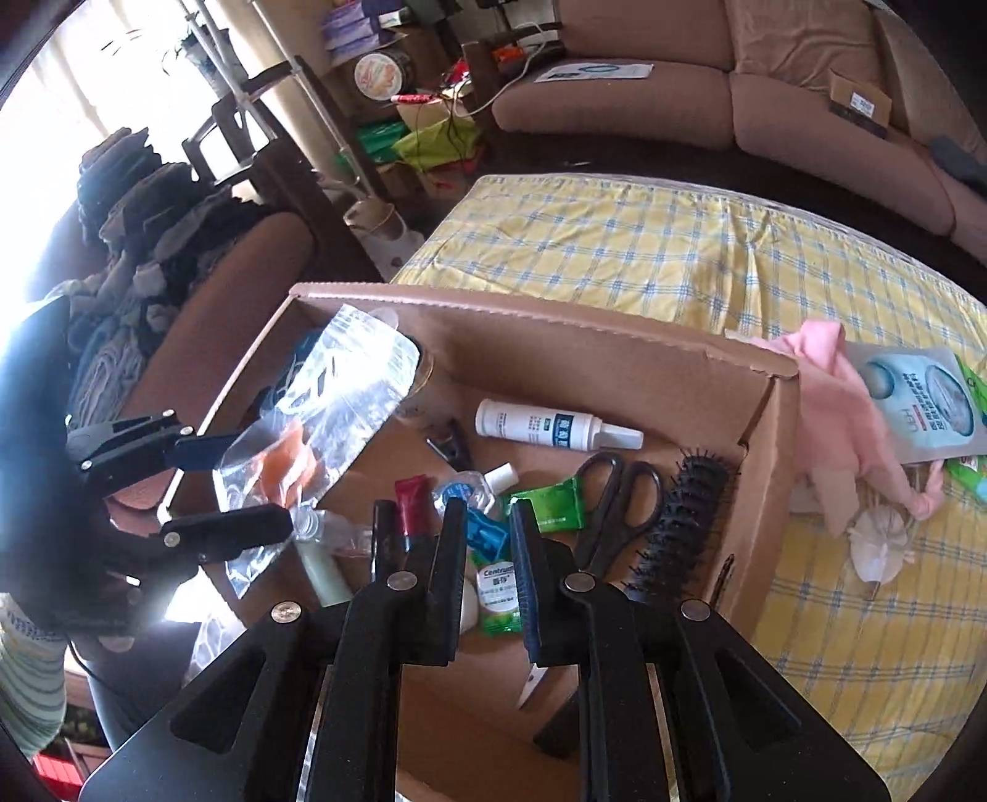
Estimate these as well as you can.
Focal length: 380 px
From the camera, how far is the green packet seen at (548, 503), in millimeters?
215 mm
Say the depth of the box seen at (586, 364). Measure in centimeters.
19.3 cm
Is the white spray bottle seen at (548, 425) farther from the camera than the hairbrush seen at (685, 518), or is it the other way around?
The white spray bottle
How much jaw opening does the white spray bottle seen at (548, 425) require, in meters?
0.023 m
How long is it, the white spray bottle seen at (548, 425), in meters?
0.106 m
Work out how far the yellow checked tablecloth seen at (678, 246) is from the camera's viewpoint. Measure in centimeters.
29.1 cm
